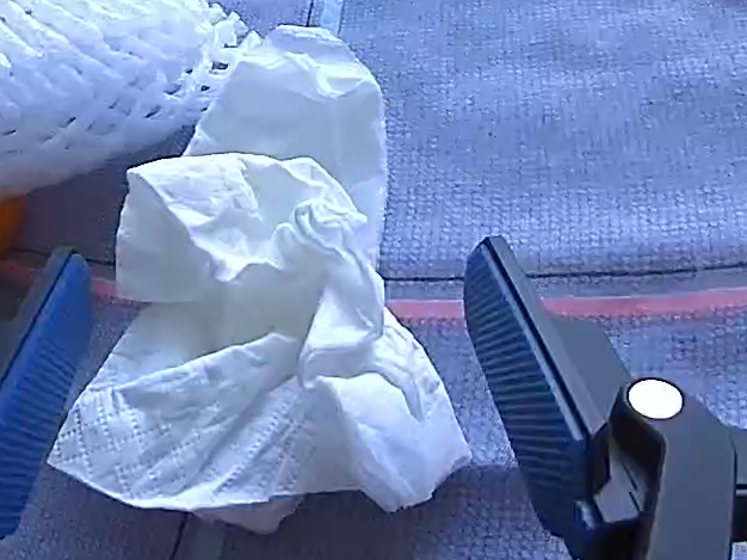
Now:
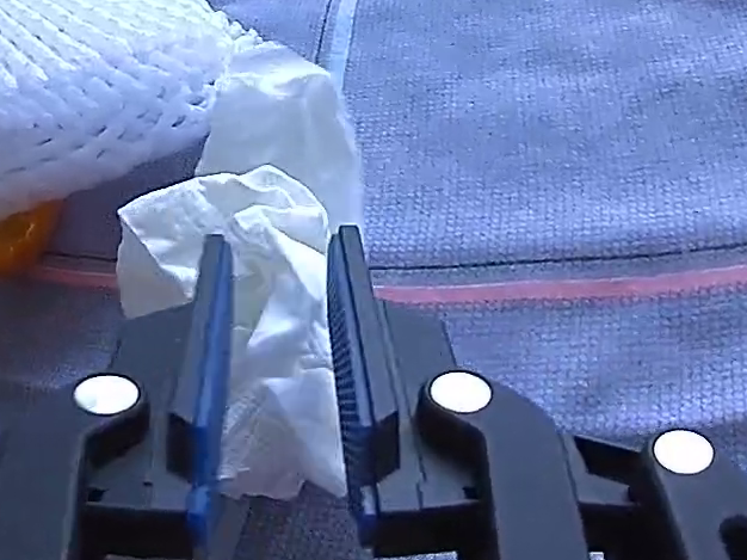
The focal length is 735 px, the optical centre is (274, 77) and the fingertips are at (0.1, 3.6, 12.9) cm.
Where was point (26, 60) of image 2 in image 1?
out of view
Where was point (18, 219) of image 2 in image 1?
out of view
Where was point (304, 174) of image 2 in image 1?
[335, 169]
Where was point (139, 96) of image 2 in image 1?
[110, 84]
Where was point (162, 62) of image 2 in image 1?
[137, 48]
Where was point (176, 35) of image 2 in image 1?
[151, 19]
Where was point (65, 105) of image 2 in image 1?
[30, 94]
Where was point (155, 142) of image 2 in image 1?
[127, 134]
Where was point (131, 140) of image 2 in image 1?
[102, 132]
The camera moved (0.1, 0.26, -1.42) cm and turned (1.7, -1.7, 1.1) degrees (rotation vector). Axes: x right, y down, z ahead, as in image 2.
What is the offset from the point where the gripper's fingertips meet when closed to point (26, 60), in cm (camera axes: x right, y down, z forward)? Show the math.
Match in image 1: out of view, so can't triangulate
Depth ≈ 17.3 cm
Right of the camera ≈ -6.1 cm
Down from the camera ≈ -0.4 cm
From the fingertips = (right, down, depth) − fingertips = (-6.1, -0.4, 17.3) − (0.1, 3.6, 12.9) = (-6.2, -4.0, 4.4) cm
Between the fingers? no
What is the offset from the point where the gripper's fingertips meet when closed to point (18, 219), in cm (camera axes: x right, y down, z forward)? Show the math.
Match in image 1: out of view, so can't triangulate
Depth ≈ 18.3 cm
Right of the camera ≈ -6.7 cm
Down from the camera ≈ 3.7 cm
From the fingertips = (right, down, depth) − fingertips = (-6.7, 3.7, 18.3) − (0.1, 3.6, 12.9) = (-6.8, 0.1, 5.4) cm
Between the fingers? no
